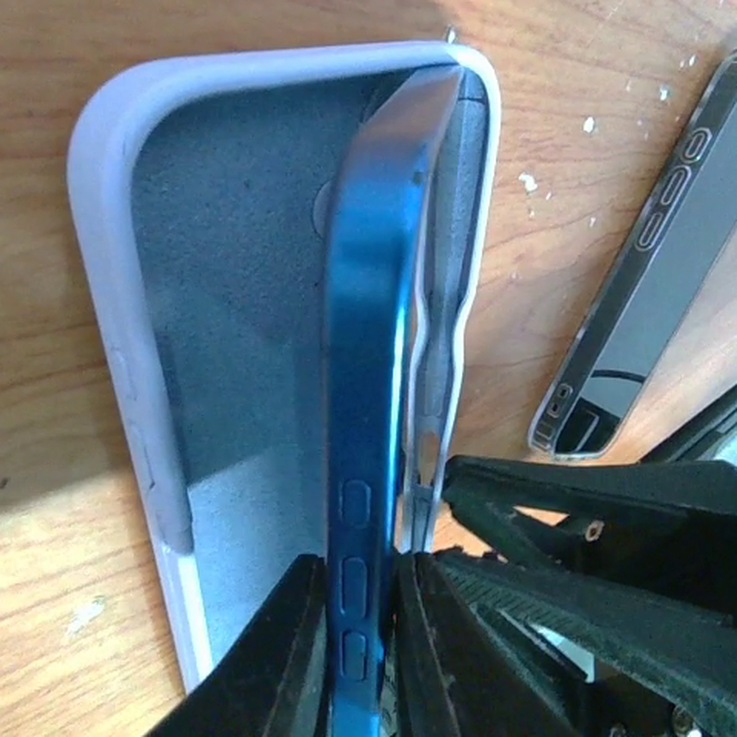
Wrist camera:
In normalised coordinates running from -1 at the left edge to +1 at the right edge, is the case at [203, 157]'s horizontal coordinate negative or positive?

negative

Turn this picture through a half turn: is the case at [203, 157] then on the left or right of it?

right

